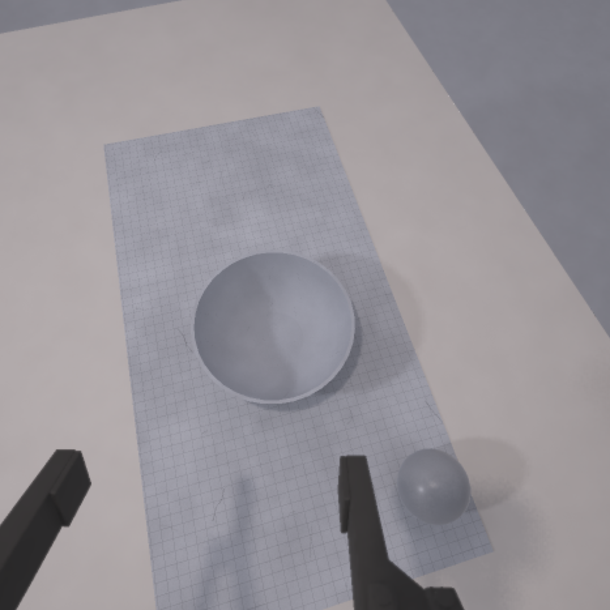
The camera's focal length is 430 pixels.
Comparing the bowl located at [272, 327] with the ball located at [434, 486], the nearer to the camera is the ball.
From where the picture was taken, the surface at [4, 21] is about 170.4 cm away.
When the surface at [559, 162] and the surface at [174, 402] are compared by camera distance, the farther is the surface at [559, 162].
